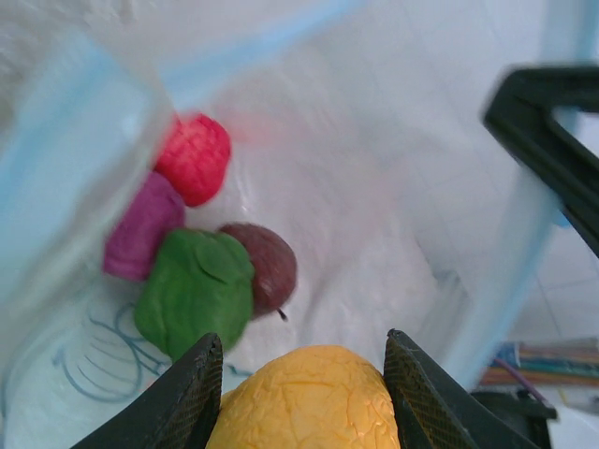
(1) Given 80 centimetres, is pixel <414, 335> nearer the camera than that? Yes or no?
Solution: Yes.
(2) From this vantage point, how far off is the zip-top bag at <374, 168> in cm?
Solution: 55.6 centimetres.
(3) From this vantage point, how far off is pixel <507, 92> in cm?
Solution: 9.3 centimetres.
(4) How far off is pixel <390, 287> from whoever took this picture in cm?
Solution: 48.9 centimetres.
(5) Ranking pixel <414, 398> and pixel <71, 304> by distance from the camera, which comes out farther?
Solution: Pixel <71, 304>.
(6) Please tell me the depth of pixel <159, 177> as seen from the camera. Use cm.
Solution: 23.9 centimetres.
